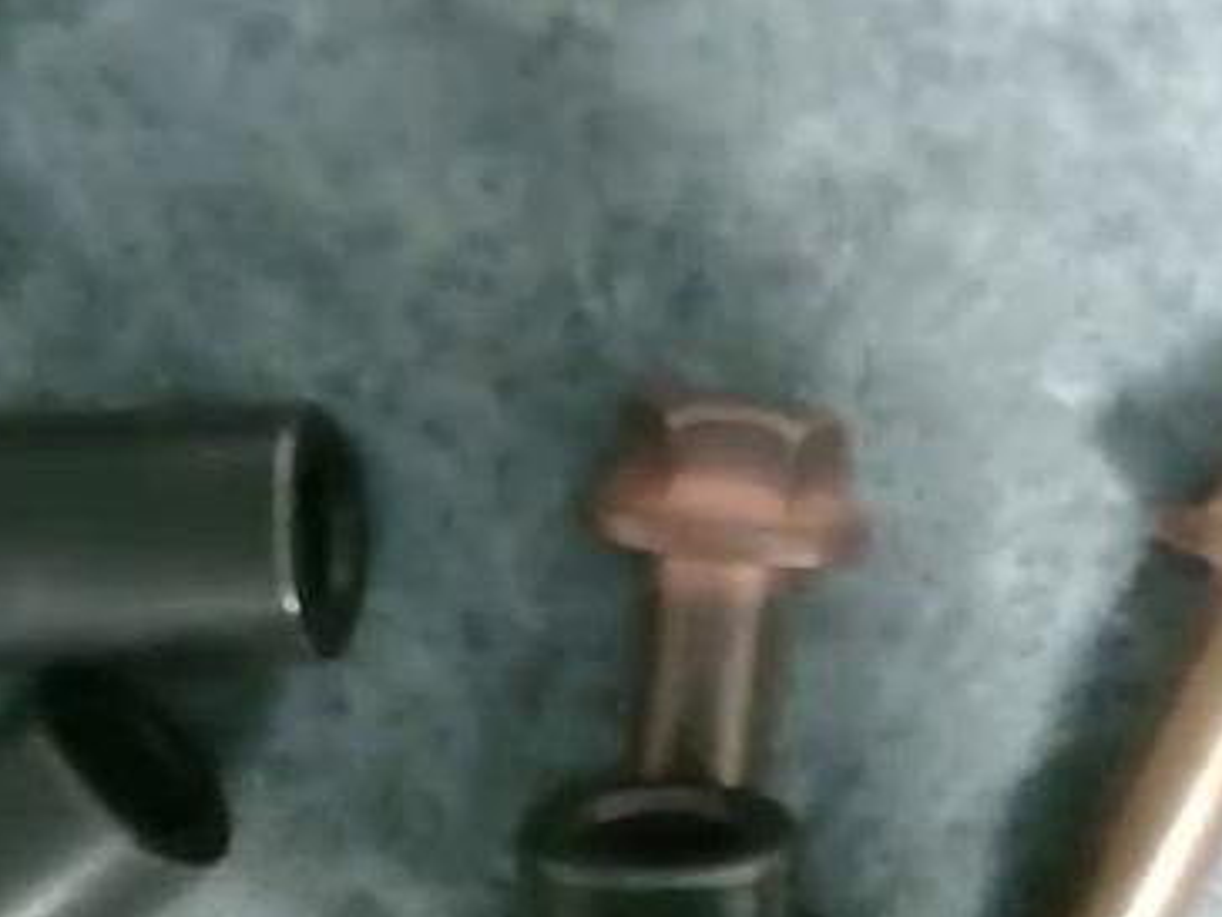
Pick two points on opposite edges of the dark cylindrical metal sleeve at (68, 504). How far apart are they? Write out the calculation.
Real size ≈ 1.6 cm
Edge pixels: (65, 414), (75, 655)
Apparent size = √((75 - 65)² + (655 - 414)²) = 241 px
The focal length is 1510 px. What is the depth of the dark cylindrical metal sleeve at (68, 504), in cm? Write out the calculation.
Depth = focal length · real size / apparent size = 1510 · 1.6 / 241 = 10.0 cm
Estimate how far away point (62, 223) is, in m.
0.104
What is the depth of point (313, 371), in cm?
10.6
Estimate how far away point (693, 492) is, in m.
0.097
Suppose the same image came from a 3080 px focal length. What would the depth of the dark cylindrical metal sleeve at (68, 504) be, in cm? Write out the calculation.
Depth = focal length · real size / apparent size = 3080 · 1.6 / 241 = 20.4 cm
